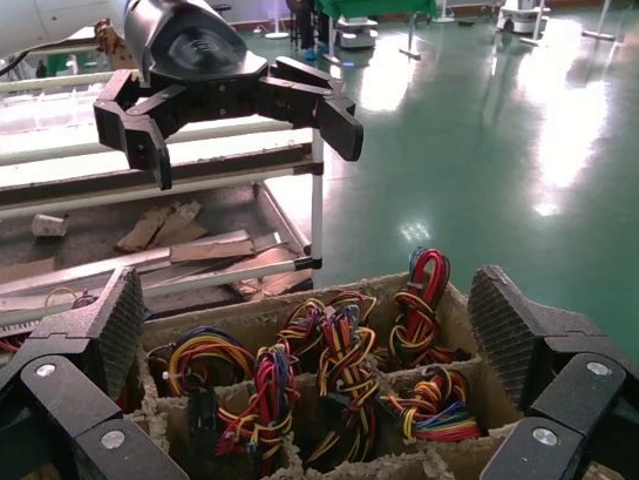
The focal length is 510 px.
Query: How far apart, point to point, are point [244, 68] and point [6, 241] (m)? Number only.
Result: 1.525
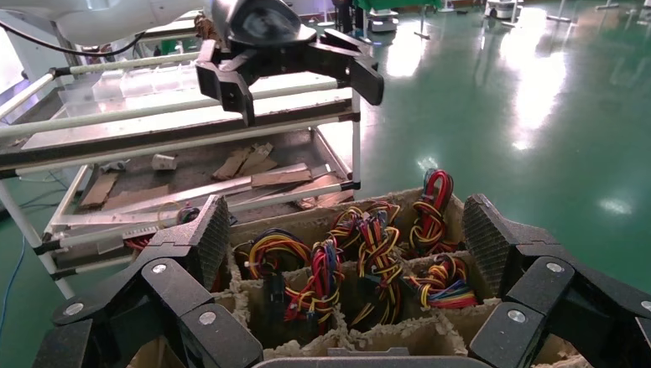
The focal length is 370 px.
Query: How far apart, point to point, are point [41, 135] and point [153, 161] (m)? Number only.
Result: 0.581
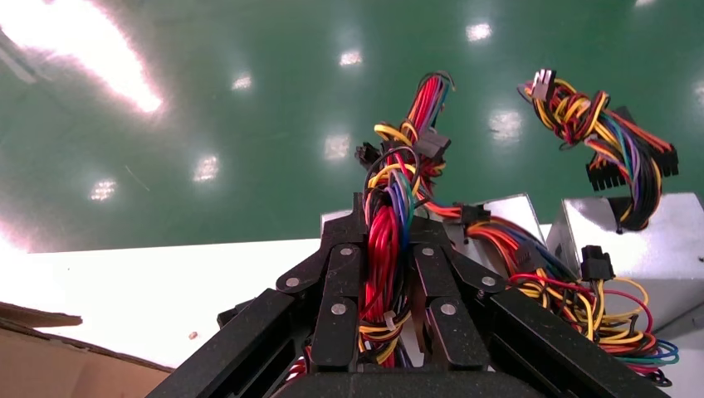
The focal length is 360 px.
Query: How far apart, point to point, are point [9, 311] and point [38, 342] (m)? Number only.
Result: 0.032
